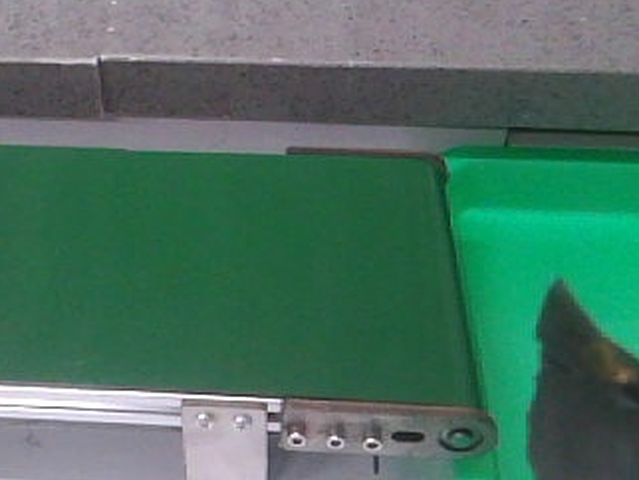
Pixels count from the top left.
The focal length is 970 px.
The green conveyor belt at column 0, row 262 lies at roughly 442 millimetres from the camera.
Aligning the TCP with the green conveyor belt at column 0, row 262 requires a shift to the left.
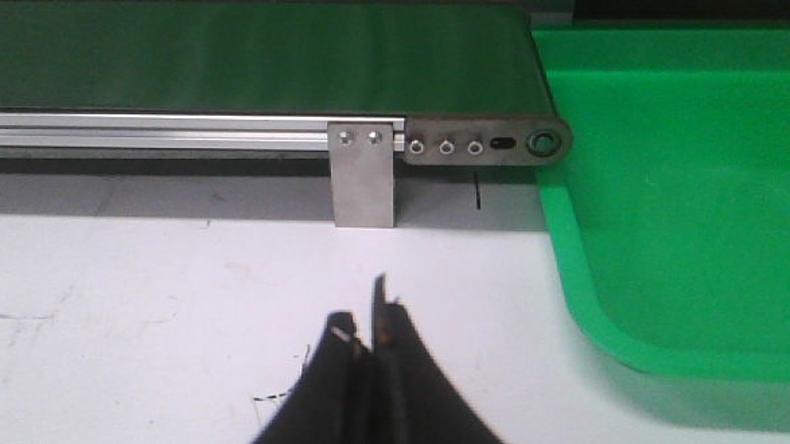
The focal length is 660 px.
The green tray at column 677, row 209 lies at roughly 369 millimetres from the camera.
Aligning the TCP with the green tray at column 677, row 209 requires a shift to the right.
